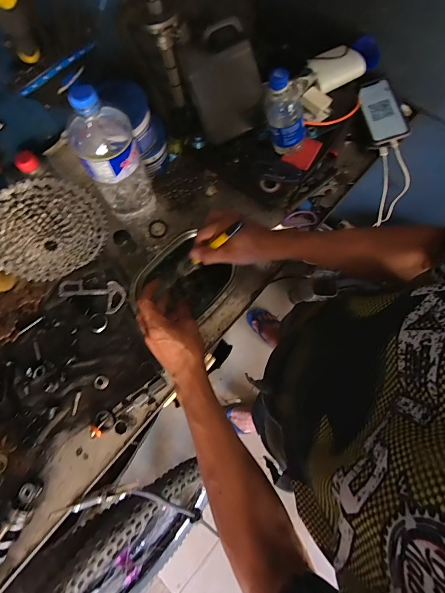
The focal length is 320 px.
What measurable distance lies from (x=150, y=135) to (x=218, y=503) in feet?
1.84

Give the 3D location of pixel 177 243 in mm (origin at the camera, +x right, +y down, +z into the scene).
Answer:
(-91, -111, 623)

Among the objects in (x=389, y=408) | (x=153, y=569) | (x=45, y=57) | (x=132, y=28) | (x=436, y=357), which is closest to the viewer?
(x=436, y=357)

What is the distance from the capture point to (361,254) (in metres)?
0.45

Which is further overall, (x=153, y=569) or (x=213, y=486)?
(x=153, y=569)

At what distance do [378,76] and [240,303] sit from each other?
0.57 meters

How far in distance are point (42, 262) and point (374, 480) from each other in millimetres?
559

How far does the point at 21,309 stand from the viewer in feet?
1.94

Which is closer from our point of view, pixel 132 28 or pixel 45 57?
pixel 45 57

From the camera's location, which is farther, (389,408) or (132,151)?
(132,151)

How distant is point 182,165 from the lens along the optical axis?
0.65 metres

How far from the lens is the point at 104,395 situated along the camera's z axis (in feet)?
1.90

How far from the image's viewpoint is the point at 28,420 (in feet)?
1.86

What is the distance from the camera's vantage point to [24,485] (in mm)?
524

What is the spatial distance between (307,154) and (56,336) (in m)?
0.58

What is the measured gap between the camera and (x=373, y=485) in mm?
244

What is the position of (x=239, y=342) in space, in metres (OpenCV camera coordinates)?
(0.068, 0.178, 1.410)

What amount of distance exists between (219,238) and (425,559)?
0.37 metres

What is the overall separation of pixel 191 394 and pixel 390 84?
748 mm

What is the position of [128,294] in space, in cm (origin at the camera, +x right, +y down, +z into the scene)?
(-18.1, -0.9, 60.6)

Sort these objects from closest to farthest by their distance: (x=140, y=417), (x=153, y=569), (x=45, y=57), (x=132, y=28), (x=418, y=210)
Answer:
(x=45, y=57) < (x=132, y=28) < (x=140, y=417) < (x=418, y=210) < (x=153, y=569)

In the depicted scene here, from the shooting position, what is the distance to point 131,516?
0.79 m

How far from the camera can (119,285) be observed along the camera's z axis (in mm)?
614
